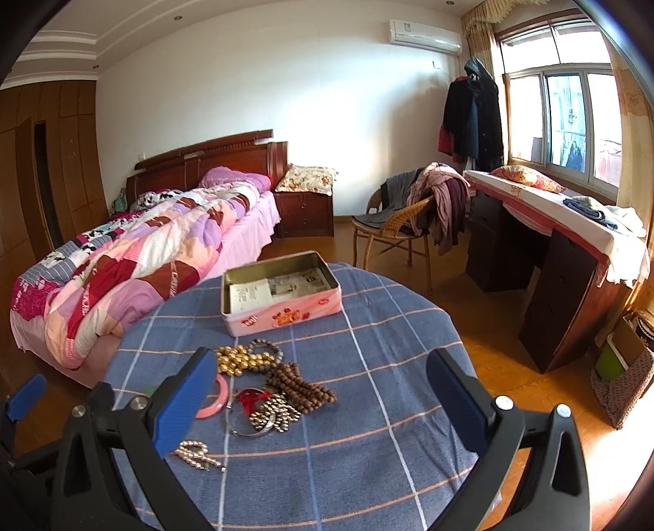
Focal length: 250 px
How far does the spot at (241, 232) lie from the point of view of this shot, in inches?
About 54.7 inches from the camera.
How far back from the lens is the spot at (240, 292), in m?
Depth: 0.488 meters.
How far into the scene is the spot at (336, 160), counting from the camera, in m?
It's 2.349 meters away.
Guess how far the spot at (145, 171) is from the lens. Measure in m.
Around 2.232 meters.
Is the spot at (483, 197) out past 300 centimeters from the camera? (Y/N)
N
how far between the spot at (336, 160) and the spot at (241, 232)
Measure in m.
Roughly 1.480 meters in a straight line.
